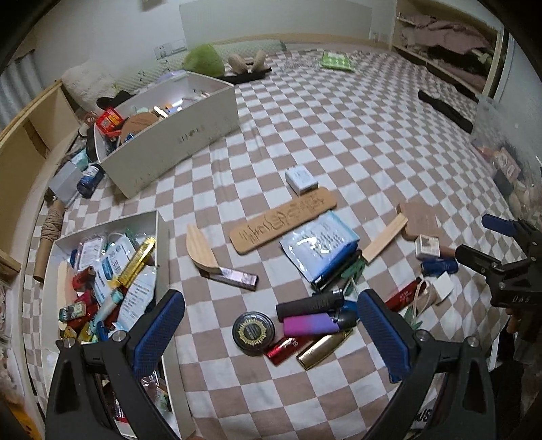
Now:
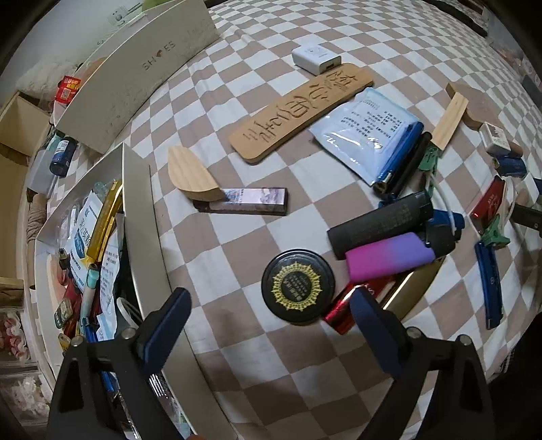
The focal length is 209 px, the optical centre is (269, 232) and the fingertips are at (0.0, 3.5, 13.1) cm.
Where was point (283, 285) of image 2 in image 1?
[245, 329]
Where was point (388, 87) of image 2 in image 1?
[345, 210]
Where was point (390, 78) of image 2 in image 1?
[350, 201]
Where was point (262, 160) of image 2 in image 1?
[247, 254]
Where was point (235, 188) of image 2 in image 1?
[228, 268]
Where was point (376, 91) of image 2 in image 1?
[334, 214]
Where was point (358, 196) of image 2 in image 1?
[300, 287]
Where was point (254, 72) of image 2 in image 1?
[257, 179]
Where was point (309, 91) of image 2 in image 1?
[288, 210]
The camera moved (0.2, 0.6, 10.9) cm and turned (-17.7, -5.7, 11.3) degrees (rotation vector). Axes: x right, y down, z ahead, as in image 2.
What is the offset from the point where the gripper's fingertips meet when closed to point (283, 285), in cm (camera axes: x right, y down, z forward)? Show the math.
Same point in image 1: (245, 329)
Lens distortion: too large to triangulate
Depth by eye ≈ 13.0 cm
Right of the camera = (x - centre x) × depth / focal length = (283 - 269) × 13.0 / 209 = 0.9 cm
Down from the camera = (y - centre y) × depth / focal length = (285 - 232) × 13.0 / 209 = 3.3 cm
Offset = (right, down, depth) - fingertips = (0.9, 3.3, 13.0) - (0.0, 3.5, 13.1) = (0.9, -0.2, -0.1) cm
Would the fingertips close on that exact spot? yes
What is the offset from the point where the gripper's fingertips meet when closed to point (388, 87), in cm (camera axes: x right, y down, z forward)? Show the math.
Same point in image 1: (345, 210)
Lens distortion: too large to triangulate
Depth by eye ≈ 15.5 cm
Right of the camera ≈ 12.7 cm
Down from the camera ≈ -15.5 cm
Offset = (right, down, depth) - fingertips = (12.7, -15.5, 15.5) - (0.0, 3.5, 13.1) = (12.7, -19.0, 2.4) cm
Would the fingertips close on that exact spot? no
